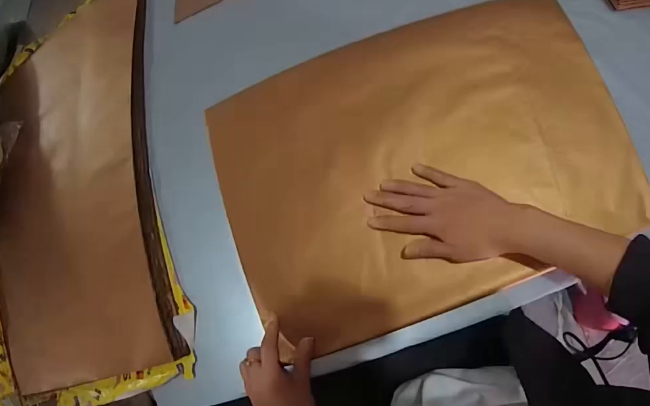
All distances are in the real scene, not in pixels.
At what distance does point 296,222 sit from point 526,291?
0.280m

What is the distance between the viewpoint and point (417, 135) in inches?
18.18

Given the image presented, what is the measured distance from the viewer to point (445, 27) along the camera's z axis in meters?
0.451

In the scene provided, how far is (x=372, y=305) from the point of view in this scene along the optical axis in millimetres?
449

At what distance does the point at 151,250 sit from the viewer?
505 millimetres

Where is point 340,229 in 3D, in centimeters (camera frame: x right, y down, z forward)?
(1.8, 3.0, 46.3)

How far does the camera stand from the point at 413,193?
1.419 ft

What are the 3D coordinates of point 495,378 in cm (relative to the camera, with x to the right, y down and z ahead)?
(19.7, 21.4, 42.3)

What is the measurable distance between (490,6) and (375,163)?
255 millimetres

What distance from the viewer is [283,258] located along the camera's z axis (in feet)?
1.552

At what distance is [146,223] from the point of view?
515 millimetres

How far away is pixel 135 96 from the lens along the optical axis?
570 millimetres

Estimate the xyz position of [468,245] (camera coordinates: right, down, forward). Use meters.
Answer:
(0.144, 0.043, 0.390)

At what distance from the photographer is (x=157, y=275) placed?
503 millimetres

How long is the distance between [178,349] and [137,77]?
40.8 cm
